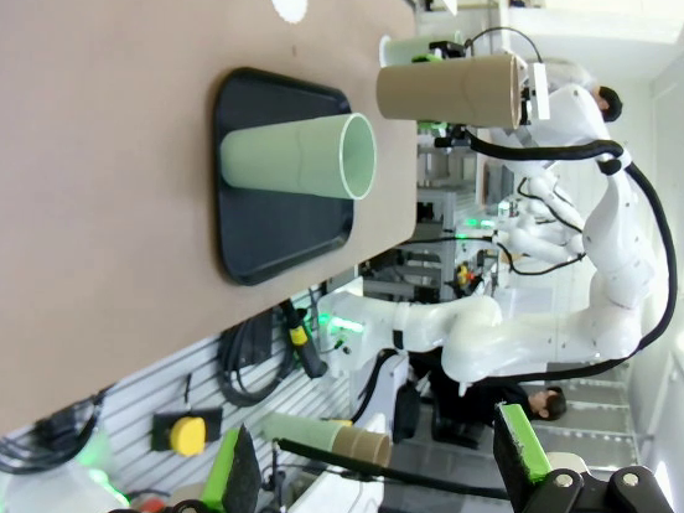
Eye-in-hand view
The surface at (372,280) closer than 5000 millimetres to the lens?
yes
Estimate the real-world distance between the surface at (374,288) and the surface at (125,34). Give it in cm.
about 219.5 centimetres
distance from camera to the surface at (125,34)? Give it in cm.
about 34.8 centimetres
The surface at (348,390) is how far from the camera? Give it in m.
about 1.221 metres
